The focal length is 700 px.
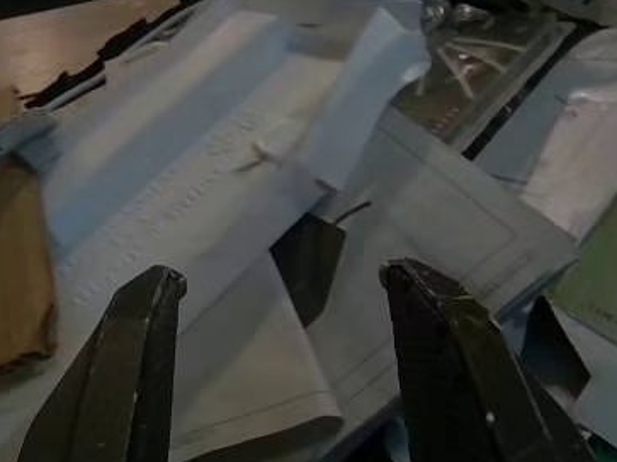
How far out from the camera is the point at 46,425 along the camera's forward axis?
2.90 inches

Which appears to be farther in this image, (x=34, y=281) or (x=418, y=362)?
(x=34, y=281)

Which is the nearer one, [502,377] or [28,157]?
[502,377]

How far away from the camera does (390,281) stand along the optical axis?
11.2cm

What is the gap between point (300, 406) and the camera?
16.7cm

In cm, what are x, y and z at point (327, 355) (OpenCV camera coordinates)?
(0.5, 3.3, 18.8)

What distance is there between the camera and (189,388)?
17.9 cm

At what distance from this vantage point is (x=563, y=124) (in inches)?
10.94

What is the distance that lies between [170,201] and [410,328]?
4.72 inches

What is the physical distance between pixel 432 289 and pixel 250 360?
0.09m

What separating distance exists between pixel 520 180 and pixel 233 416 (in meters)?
0.14

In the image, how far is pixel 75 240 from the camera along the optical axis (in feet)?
0.67

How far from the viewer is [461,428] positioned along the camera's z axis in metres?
0.08

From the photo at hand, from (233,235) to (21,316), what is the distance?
0.06 metres

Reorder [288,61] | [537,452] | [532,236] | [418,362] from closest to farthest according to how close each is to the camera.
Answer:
[537,452] → [418,362] → [532,236] → [288,61]

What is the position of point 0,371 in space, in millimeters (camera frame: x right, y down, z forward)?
(-82, 37, 179)

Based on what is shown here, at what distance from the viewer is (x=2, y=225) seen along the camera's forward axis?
208 mm

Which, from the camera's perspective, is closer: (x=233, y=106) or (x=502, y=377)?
(x=502, y=377)

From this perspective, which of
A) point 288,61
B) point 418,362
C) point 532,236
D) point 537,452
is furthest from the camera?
point 288,61

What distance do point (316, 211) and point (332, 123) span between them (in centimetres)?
2.9

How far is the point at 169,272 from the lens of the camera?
0.10 metres

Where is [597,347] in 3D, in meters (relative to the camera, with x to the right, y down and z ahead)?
(0.085, 0.034, 0.217)

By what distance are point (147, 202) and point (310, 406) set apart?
81 mm
